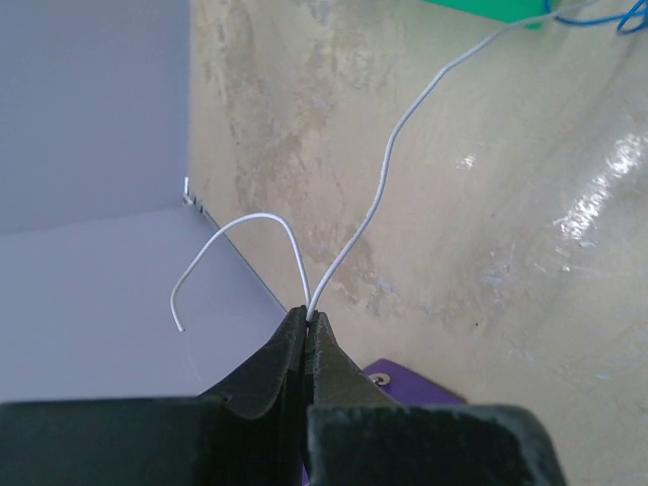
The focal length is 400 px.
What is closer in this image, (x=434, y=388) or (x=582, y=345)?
(x=582, y=345)

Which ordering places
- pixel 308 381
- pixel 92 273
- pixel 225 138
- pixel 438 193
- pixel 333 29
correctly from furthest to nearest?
pixel 92 273
pixel 225 138
pixel 333 29
pixel 438 193
pixel 308 381

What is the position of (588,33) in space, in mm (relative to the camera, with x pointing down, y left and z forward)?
(-108, -132, 199)

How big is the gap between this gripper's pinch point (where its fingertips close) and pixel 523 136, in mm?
177

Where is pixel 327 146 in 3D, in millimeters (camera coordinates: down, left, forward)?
(-96, 3, 378)

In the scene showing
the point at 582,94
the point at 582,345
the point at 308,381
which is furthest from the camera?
the point at 582,345

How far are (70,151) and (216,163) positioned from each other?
22.4cm

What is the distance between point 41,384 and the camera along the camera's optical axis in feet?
1.471

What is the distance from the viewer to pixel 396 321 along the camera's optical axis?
0.362 metres

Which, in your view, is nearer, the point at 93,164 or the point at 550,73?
the point at 550,73

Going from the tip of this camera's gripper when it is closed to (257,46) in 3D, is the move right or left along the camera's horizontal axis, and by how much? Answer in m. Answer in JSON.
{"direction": "left", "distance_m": 0.071}

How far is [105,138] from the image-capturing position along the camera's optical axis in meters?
0.605

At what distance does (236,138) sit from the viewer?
514mm

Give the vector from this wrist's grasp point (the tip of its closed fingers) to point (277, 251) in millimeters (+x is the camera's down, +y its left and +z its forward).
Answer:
(-18, 58, 352)

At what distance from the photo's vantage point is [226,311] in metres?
0.585

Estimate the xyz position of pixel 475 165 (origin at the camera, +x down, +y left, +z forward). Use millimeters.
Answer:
(-55, -98, 266)

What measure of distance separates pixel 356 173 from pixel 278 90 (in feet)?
0.464

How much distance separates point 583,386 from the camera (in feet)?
0.800

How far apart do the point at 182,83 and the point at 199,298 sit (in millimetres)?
334

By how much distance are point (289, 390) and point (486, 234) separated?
229 millimetres

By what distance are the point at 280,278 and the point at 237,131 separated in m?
0.199

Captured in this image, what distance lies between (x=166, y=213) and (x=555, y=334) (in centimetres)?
67.0

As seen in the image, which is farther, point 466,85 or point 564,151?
point 466,85

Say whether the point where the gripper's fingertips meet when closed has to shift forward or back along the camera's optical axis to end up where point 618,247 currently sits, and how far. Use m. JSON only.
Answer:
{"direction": "forward", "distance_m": 0.064}

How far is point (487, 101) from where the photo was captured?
24.8cm

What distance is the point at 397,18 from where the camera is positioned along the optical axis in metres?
0.284

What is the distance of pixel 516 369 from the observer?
27.7 cm
